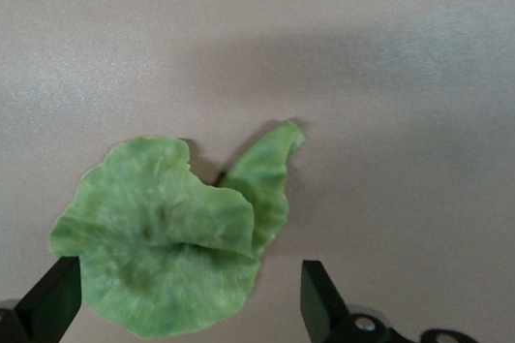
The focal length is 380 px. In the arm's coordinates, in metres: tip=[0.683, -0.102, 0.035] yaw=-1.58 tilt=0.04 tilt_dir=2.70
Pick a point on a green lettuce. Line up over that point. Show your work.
Green lettuce: at (167, 245)
Spot straight below the gripper: (195, 250)
Gap right in the picture ≈ -0.015 m
Gap up in the picture ≈ 0.001 m
Picture right, in the arm's axes = (cos(yaw), sin(yaw)) = (cos(-1.58), sin(-1.58)) = (-0.009, -1.000)
Picture up, in the arm's axes = (-sin(yaw), cos(yaw)) = (1.000, -0.009)
Move = gap right × picture right + gap up × picture up = -0.015 × (-0.009, -1.000) + 0.001 × (1.000, -0.009) = (0.001, 0.015) m
New position = tip + move = (0.683, -0.102) + (0.001, 0.015) = (0.684, -0.087) m
Distance to move = √(0.001² + 0.015²) = 0.015 m
Already lined up (within 0.02 m)? 0.015 < 0.02, so yes
